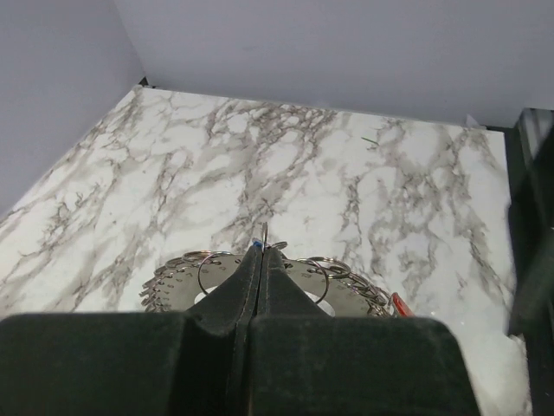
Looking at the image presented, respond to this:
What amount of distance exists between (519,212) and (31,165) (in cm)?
65.2

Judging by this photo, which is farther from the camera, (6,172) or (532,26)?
(6,172)

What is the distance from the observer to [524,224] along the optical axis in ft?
0.483

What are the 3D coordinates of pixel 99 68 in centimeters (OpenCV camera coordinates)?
(-34.1, -27.2, 63.5)

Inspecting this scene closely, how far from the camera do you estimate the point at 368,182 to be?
1.624 feet

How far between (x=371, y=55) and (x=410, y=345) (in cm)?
61.5

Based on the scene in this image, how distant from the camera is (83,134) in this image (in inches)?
24.74

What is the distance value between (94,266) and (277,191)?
266 millimetres

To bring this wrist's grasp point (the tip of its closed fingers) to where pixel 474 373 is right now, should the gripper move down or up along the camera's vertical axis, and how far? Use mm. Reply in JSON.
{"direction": "down", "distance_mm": 140}

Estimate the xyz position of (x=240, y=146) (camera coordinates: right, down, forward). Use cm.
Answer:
(-6.5, -10.9, 56.7)

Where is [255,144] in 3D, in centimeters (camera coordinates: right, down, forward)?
(-3.9, -11.3, 56.9)

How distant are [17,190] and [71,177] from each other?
0.079m

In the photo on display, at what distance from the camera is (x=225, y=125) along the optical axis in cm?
60.8

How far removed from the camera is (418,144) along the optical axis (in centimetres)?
53.6

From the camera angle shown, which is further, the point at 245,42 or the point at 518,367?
the point at 245,42

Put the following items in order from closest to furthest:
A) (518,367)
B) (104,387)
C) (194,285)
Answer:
(104,387) → (194,285) → (518,367)

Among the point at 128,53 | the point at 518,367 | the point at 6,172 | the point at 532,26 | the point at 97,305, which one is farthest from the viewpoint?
the point at 128,53

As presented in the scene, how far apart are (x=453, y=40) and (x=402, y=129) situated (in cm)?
14.7

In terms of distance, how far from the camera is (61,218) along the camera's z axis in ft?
1.640

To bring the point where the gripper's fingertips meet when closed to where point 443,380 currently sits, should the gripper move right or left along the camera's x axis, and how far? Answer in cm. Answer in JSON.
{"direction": "right", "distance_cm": 2.1}

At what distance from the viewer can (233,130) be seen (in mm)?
596

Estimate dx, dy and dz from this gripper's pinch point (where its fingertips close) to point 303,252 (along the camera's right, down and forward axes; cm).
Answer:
(3.7, 3.2, 28.1)

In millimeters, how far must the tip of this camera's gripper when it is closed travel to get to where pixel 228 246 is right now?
303

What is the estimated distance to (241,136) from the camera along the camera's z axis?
583 millimetres

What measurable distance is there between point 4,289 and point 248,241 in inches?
12.53

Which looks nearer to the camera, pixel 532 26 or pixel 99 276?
pixel 99 276

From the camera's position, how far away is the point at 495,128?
0.574m
